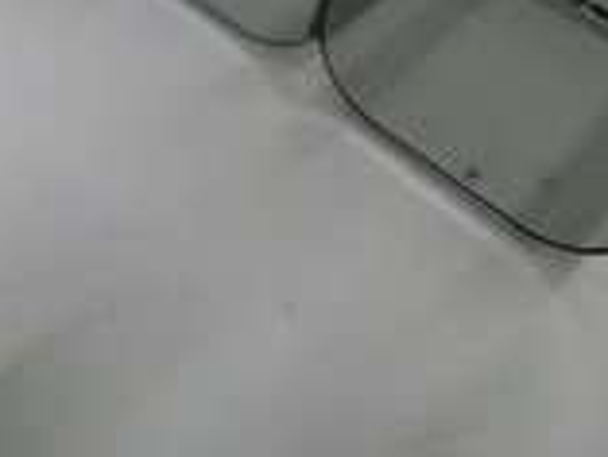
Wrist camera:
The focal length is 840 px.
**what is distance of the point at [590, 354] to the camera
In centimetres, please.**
13.5 centimetres

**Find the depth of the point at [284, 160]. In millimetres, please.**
142 millimetres

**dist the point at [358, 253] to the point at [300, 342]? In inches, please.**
0.7 inches

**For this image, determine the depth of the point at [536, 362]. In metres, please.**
0.132 metres

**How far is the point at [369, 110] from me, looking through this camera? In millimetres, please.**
149 millimetres

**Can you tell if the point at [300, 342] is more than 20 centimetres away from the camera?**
No

